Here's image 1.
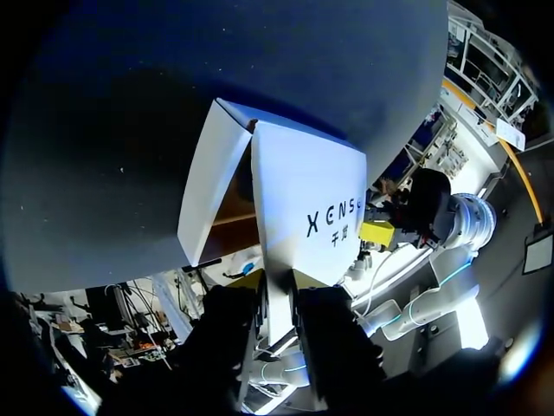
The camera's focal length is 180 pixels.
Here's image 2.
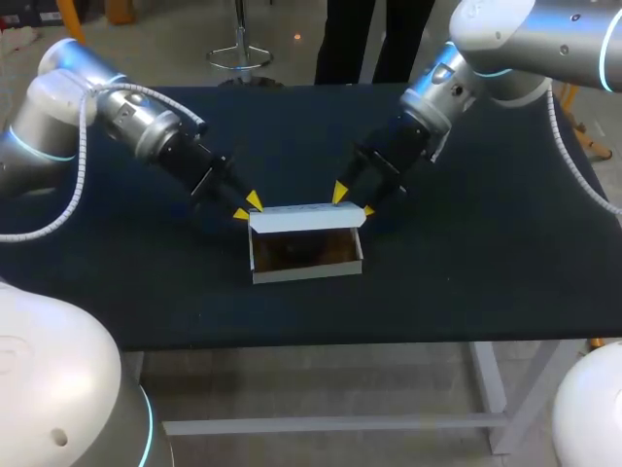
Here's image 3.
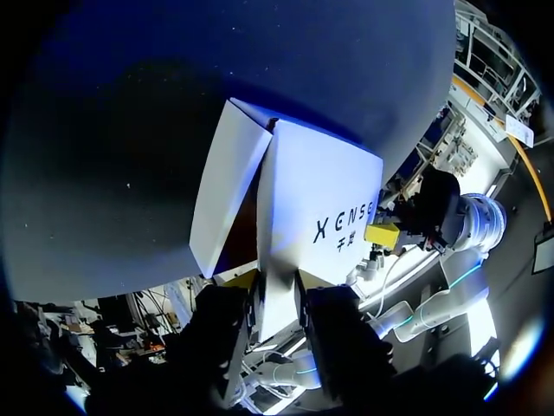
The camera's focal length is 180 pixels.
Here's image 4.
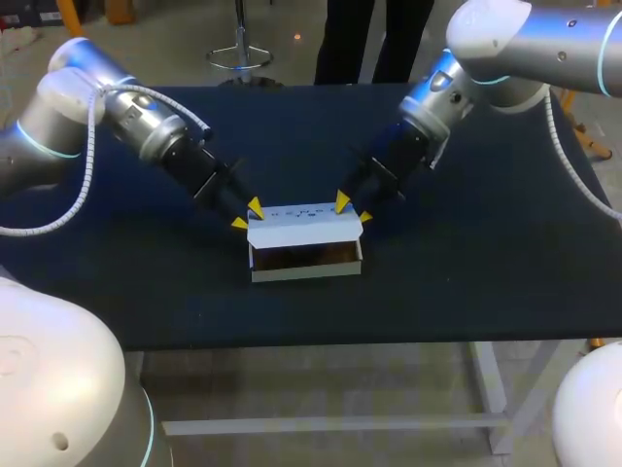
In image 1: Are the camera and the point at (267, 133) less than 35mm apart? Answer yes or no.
no
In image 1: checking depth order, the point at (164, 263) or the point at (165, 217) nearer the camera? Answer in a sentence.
Pretty sure it's the point at (165, 217).
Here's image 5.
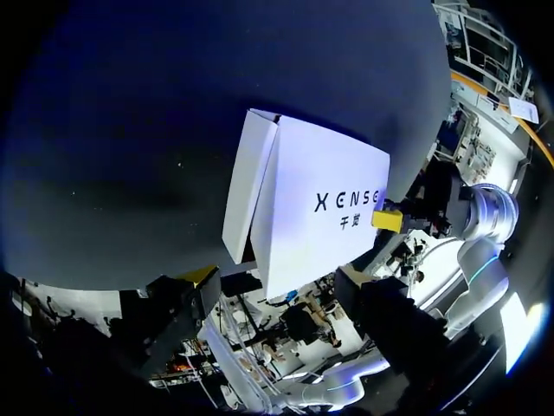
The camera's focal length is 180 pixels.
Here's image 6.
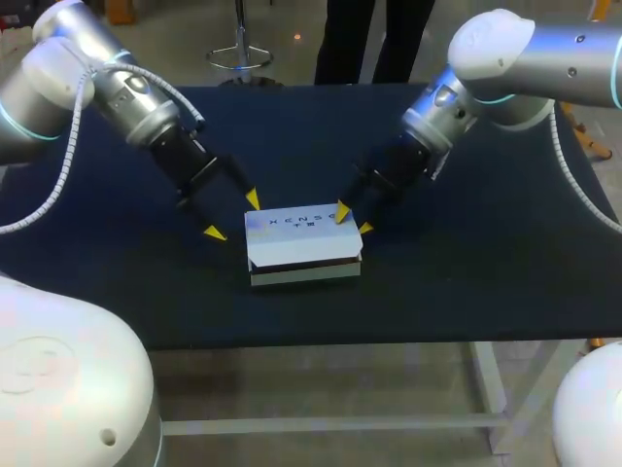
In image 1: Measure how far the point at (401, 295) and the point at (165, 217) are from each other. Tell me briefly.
5391mm or so.
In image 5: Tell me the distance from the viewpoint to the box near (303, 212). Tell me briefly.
Estimated at 133mm.
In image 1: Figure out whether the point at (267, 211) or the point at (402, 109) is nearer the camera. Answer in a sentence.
The point at (267, 211) is closer.
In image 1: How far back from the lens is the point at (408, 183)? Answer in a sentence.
Its depth is about 3477mm.
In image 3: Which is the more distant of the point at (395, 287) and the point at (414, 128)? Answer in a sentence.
The more distant is the point at (395, 287).
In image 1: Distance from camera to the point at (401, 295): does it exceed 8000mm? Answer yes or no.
no
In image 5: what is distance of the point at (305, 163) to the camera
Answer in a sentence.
It's 122mm away.
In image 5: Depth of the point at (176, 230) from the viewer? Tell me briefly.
About 161mm.
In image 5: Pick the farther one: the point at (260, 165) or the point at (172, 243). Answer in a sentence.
That would be the point at (172, 243).
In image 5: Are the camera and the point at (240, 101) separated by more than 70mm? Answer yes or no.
yes
